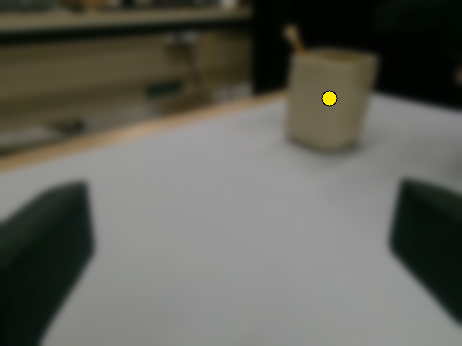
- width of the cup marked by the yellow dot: 0.099 m.
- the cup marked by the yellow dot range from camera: 0.350 m.
